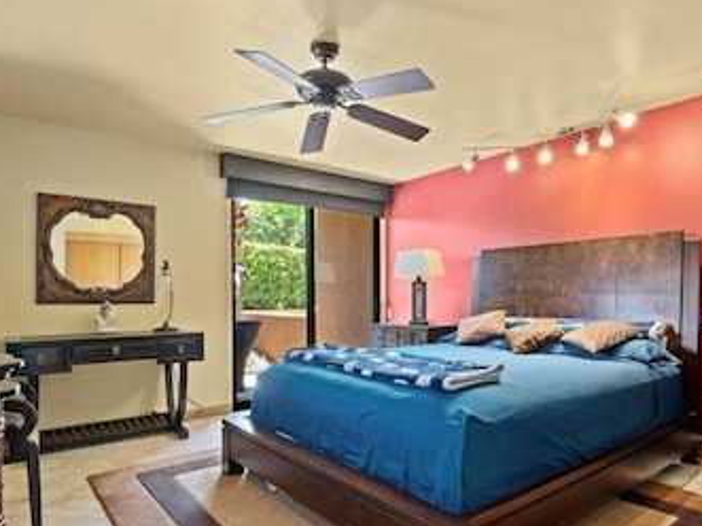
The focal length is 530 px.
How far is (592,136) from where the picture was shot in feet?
13.8

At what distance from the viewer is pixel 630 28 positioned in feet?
8.87

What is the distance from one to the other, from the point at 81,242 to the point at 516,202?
3798 mm

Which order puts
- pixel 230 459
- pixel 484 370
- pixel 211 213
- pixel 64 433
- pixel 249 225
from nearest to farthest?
pixel 484 370, pixel 230 459, pixel 64 433, pixel 211 213, pixel 249 225

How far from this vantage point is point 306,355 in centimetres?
319

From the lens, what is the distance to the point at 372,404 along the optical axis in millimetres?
2354

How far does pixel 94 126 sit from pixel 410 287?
3.35 metres

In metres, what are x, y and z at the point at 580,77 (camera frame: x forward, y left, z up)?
(3.32, -1.48, 1.18)

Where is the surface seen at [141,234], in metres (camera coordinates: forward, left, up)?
(5.08, 1.80, 0.22)

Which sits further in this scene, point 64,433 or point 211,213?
point 211,213

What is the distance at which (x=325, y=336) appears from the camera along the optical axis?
635 centimetres

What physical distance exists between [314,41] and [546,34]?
48.6 inches

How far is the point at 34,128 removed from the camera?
4697mm

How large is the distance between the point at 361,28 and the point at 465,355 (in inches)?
81.5

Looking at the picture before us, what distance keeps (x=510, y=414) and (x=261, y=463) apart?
5.20 ft

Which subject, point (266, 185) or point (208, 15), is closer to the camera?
point (208, 15)

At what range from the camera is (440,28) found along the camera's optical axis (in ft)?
9.38

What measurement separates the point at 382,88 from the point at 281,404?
179cm

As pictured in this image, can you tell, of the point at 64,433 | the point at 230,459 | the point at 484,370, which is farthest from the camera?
the point at 64,433

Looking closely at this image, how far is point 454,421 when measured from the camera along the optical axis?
6.38 ft

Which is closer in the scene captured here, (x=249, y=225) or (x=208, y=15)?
(x=208, y=15)

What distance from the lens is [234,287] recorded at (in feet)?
18.2

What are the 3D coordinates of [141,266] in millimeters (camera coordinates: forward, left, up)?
(5084, 1808, -62)
